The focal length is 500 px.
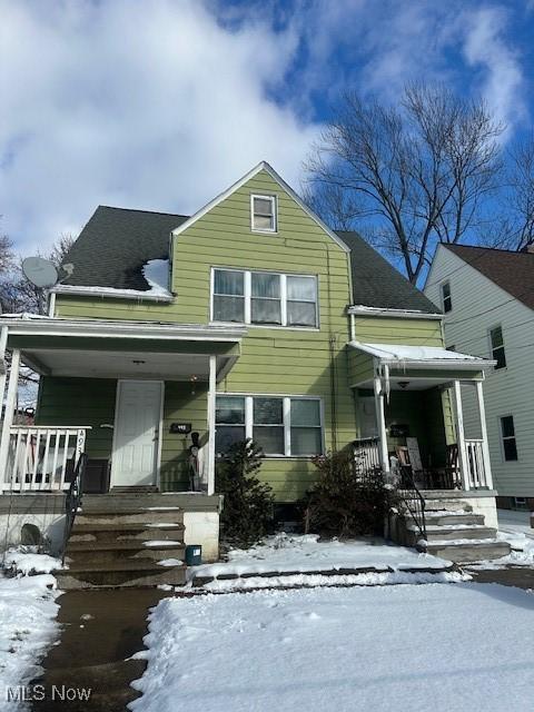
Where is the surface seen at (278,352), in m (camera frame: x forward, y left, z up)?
(10.94, -0.25, 0.08)

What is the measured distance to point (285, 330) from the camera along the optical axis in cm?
1112

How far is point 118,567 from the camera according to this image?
6.05 meters

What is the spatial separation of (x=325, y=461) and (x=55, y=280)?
6090 mm

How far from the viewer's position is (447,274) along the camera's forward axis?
1873 cm

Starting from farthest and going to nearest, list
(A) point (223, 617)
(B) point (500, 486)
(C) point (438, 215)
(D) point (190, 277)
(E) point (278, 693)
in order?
(C) point (438, 215), (B) point (500, 486), (D) point (190, 277), (A) point (223, 617), (E) point (278, 693)

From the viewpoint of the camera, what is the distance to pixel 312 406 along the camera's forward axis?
10.9 metres

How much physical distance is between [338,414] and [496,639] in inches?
286

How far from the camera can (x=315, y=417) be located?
10875mm

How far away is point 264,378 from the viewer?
10.7 m

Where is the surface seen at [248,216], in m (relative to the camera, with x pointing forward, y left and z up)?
(11.62, 0.42, 3.21)

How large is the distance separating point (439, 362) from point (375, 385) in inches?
55.9

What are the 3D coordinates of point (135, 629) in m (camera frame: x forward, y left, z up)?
(4.42, 1.15, -2.39)

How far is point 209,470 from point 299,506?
288 centimetres

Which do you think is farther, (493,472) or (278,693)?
(493,472)

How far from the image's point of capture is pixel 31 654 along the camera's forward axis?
12.3 feet

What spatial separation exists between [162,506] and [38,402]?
3880mm

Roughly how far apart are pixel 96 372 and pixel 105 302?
154 cm

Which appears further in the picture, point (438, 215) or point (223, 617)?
point (438, 215)

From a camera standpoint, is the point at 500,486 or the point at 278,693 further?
the point at 500,486

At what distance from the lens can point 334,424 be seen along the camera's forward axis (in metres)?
10.8

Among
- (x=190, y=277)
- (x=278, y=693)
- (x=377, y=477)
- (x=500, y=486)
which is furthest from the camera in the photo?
(x=500, y=486)

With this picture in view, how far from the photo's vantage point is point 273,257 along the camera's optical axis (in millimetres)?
11547
